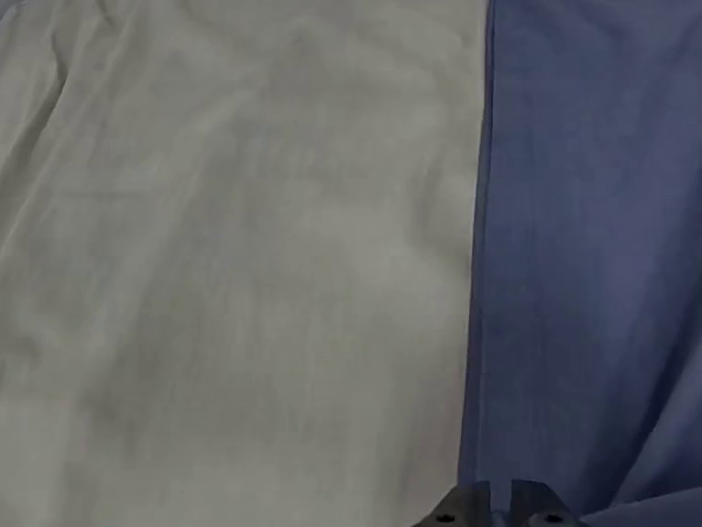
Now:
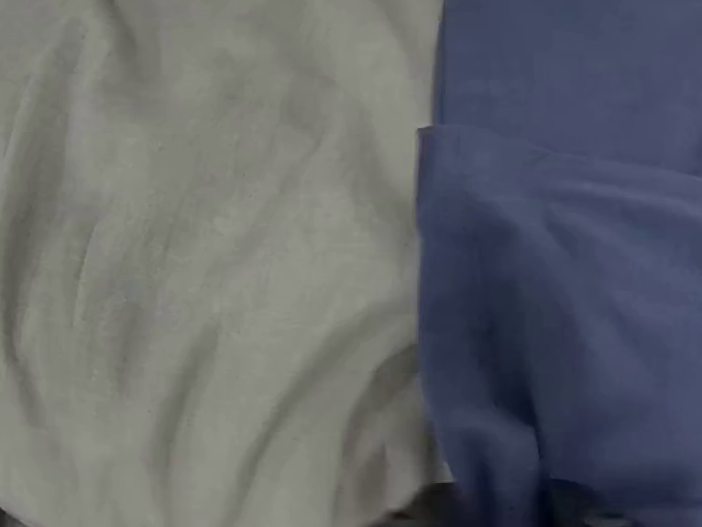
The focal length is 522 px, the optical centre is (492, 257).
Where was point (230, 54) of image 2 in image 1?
[84, 455]
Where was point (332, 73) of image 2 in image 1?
[193, 514]
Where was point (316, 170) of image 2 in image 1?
out of view
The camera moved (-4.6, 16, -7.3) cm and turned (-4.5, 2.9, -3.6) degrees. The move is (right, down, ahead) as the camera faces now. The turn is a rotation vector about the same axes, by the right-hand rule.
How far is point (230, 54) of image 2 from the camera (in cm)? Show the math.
Same point in image 1: (84, 455)
Lens distortion: too large to triangulate
Depth by eye ≈ 23.1 cm
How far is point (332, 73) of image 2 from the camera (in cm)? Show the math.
Same point in image 1: (193, 514)
Lens distortion: too large to triangulate
Depth by eye ≈ 22.9 cm
